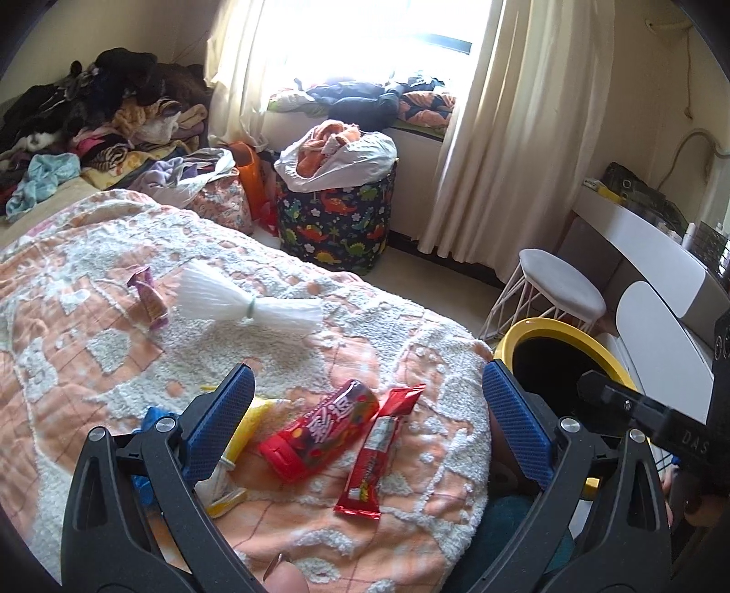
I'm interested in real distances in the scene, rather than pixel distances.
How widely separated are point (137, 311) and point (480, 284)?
147.2 cm

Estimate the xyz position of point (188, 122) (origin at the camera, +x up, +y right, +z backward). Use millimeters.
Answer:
(956, -1000, -1153)

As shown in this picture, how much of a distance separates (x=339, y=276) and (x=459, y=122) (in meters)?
1.01

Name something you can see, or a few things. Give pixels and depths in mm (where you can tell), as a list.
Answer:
- bedspread [114,346]
- red wrapper [376,456]: 163 mm
- red candy tube [319,431]: 167 mm

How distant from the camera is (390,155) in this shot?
1.04m

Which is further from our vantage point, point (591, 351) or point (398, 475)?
point (591, 351)

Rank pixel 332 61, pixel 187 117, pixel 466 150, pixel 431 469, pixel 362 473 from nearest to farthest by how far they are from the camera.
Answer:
pixel 362 473 < pixel 431 469 < pixel 466 150 < pixel 187 117 < pixel 332 61

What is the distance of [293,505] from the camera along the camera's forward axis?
5.41 inches

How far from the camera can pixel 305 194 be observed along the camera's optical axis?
104.9 centimetres

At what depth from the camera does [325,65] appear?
4.538ft

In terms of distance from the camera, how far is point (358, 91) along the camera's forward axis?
1.19 meters

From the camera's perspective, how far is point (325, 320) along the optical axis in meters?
0.29

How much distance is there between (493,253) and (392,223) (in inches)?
21.59

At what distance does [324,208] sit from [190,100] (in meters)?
1.15

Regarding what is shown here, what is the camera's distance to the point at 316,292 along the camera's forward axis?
0.32 meters

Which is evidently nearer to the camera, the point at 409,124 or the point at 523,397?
the point at 523,397

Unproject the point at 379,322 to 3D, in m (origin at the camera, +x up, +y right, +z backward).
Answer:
(-0.034, 0.016, -0.304)

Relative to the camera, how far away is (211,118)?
1.25 m
